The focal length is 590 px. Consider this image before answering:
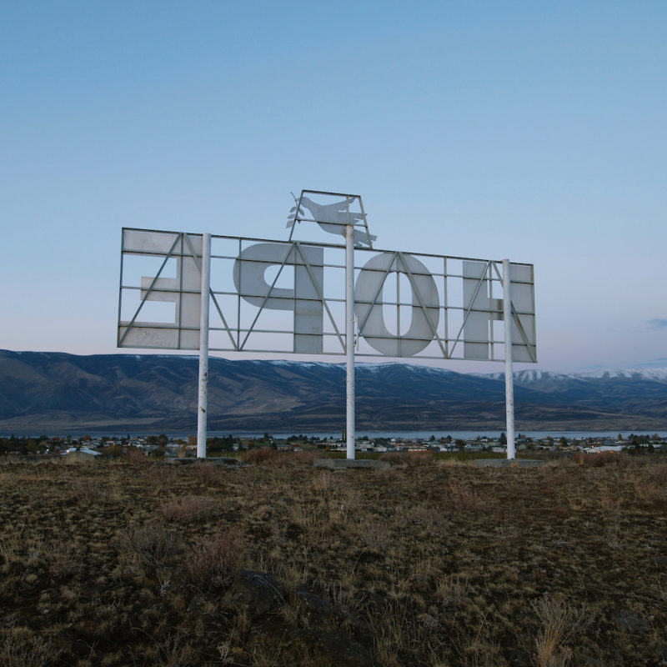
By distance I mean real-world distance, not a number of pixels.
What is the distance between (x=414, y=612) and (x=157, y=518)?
4073mm

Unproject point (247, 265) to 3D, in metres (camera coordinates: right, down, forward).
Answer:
(-2.90, -2.28, 19.91)

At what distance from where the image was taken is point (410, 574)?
6887mm

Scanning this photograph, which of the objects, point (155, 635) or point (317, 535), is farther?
point (317, 535)

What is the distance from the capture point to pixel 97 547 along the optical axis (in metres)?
7.07

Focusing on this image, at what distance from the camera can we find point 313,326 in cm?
2036

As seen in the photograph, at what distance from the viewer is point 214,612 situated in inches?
227

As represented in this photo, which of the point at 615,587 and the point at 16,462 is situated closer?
the point at 615,587

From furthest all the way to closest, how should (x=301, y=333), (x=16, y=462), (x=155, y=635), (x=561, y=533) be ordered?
1. (x=301, y=333)
2. (x=16, y=462)
3. (x=561, y=533)
4. (x=155, y=635)

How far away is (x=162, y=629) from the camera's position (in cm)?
549

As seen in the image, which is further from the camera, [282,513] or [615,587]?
[282,513]

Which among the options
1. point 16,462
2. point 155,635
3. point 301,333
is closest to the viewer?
point 155,635

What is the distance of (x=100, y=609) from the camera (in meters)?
5.63

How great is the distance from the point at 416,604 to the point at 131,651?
9.40ft

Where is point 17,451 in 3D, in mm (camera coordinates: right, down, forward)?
(-12463, 4659, 23406)

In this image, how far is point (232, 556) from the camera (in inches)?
264

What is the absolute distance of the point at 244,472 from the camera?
48.3 feet

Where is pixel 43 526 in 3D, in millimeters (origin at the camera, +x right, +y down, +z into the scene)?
(-3859, 2571, 7895)

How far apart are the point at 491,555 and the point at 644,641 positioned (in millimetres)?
2071

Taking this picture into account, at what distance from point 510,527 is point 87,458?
1415 cm

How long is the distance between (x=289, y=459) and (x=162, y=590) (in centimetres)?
1286

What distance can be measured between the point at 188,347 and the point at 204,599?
13425 millimetres

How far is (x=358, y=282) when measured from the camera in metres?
20.9
